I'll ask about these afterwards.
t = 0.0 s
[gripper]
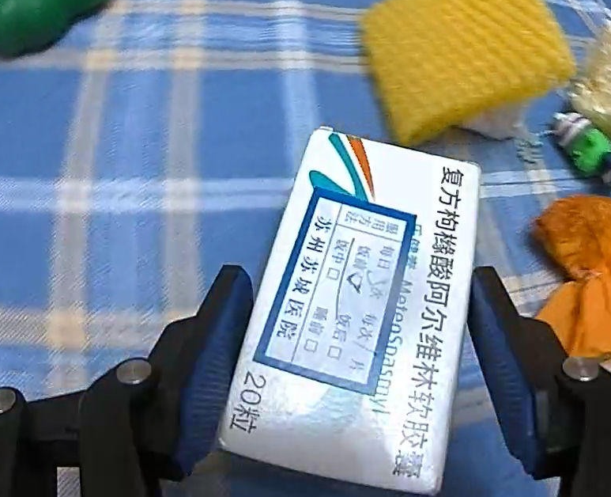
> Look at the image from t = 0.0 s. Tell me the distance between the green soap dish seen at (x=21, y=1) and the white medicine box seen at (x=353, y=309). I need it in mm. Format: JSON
{"answer_mm": 181}
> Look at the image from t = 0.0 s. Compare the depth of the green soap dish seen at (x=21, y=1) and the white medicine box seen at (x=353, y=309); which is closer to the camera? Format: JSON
{"answer": "white medicine box"}
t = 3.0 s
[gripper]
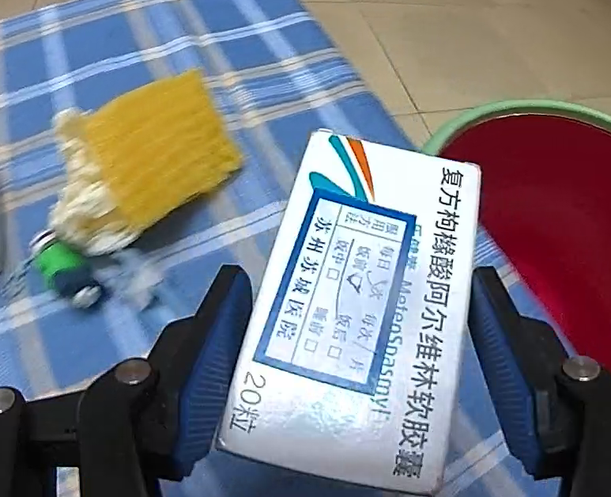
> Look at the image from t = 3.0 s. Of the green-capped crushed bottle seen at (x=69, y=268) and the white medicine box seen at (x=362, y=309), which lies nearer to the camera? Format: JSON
{"answer": "white medicine box"}
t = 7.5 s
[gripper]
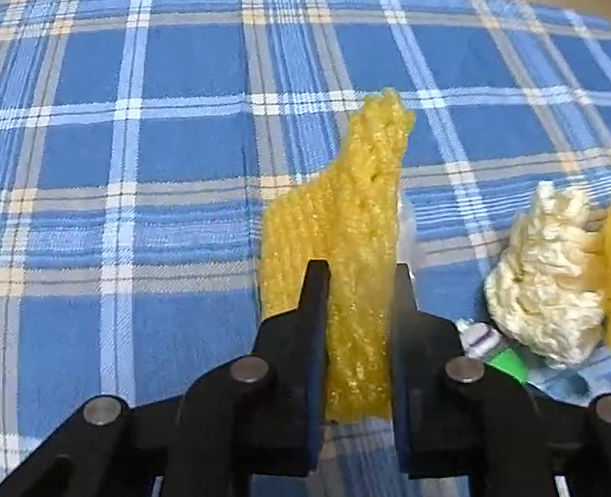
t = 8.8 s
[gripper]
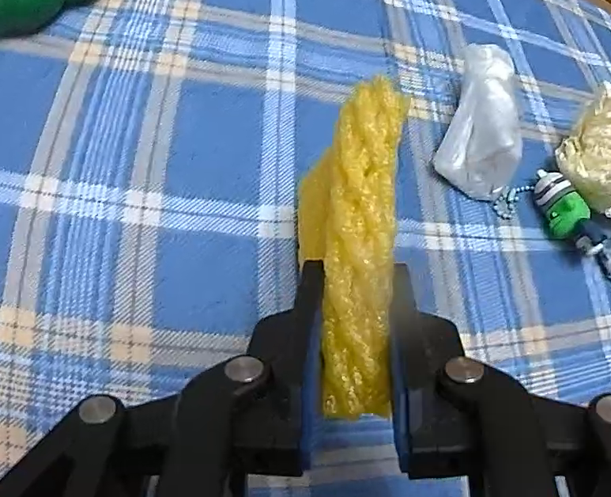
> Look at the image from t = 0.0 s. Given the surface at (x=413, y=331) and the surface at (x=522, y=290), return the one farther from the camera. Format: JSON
{"answer": "surface at (x=522, y=290)"}
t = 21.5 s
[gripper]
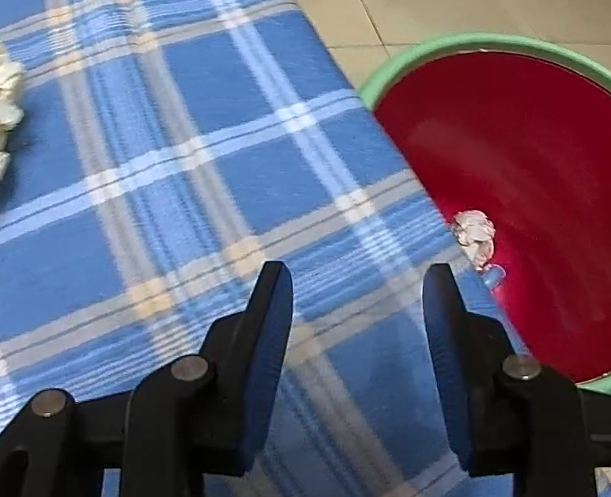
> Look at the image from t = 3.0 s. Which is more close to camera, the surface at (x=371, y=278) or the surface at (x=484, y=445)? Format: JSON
{"answer": "surface at (x=371, y=278)"}
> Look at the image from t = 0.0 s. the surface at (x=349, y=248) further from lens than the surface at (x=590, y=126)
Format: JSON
{"answer": false}
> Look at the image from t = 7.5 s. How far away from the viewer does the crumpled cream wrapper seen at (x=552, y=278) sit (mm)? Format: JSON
{"answer_mm": 159}
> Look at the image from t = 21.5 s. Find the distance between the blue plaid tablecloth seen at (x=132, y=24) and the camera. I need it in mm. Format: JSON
{"answer_mm": 210}
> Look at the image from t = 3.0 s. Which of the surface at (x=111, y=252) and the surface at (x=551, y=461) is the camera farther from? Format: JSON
{"answer": "surface at (x=111, y=252)"}
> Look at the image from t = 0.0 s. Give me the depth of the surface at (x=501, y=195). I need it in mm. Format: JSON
{"answer_mm": 191}
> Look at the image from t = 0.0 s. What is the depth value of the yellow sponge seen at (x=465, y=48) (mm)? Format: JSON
{"answer_mm": 177}
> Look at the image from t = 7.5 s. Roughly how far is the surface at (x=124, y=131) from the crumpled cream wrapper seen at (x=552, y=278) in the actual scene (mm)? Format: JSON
{"answer_mm": 190}
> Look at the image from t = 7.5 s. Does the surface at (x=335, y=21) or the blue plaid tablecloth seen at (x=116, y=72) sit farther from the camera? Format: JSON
{"answer": "surface at (x=335, y=21)"}
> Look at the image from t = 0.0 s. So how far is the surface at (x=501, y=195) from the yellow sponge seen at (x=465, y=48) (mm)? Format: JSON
{"answer_mm": 63}
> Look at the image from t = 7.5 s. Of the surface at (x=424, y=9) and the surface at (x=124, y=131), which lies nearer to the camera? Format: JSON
{"answer": "surface at (x=124, y=131)"}
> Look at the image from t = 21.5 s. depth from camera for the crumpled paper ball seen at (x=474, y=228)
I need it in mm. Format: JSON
{"answer_mm": 443}
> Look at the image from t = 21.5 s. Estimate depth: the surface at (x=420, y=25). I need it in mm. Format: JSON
{"answer_mm": 1061}
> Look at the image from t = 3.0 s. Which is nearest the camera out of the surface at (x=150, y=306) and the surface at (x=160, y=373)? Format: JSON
{"answer": "surface at (x=160, y=373)"}
